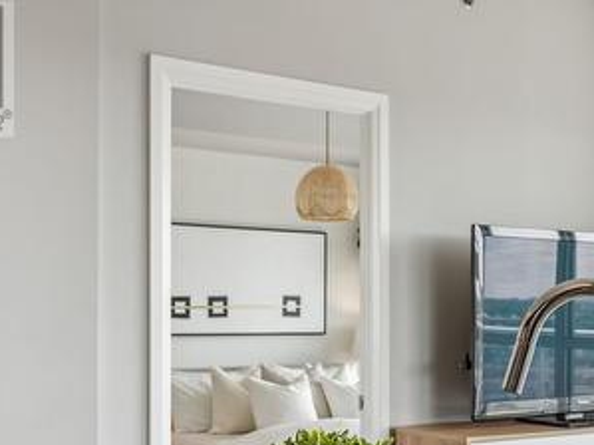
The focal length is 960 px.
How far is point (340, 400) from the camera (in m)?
6.113
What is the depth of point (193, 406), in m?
5.734
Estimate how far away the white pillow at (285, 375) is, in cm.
619.9
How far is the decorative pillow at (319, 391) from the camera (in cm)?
621.1
